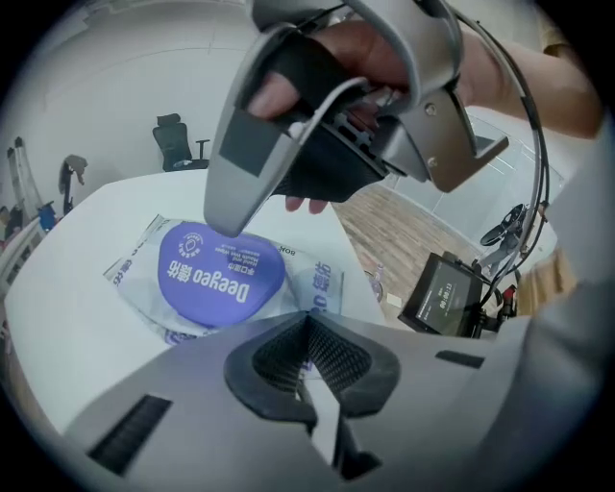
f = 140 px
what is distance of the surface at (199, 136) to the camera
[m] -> Approx. 1.561 meters
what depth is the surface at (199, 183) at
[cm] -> Approx. 30.4 centimeters
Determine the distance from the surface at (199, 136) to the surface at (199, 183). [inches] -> Approx. 90.7 inches
